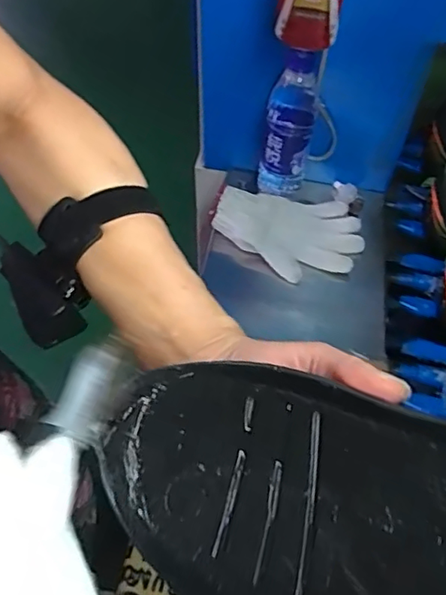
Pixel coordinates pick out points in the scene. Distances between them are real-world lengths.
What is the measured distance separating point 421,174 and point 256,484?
2.414ft

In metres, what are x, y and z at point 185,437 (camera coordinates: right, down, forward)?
(-0.017, 0.066, 0.272)

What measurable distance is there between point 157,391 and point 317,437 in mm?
82

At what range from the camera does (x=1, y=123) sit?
1.094 ft

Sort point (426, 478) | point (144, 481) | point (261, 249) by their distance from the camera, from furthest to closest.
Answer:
point (261, 249) > point (144, 481) > point (426, 478)

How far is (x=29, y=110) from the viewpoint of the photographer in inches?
12.90

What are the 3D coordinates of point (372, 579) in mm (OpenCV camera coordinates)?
(55, 103, 212)

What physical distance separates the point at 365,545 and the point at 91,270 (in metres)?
0.204

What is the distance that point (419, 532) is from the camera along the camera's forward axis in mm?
208

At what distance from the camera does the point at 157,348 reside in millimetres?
308

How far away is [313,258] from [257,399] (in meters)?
0.466

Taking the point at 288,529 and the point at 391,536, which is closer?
the point at 391,536

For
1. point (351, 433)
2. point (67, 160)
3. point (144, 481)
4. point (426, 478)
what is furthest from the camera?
point (67, 160)

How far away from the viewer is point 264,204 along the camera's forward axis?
0.727 meters

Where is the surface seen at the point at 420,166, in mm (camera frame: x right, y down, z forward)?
(322, -215, 866)

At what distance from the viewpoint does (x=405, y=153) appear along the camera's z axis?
88.9cm

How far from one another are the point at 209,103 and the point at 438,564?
2.264 feet

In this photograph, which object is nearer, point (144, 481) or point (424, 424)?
point (424, 424)

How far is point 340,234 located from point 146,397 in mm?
505

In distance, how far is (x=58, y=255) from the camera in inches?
13.14

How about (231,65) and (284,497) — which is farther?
(231,65)

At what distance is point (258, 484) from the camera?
25.3 centimetres

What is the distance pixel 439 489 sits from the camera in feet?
0.683
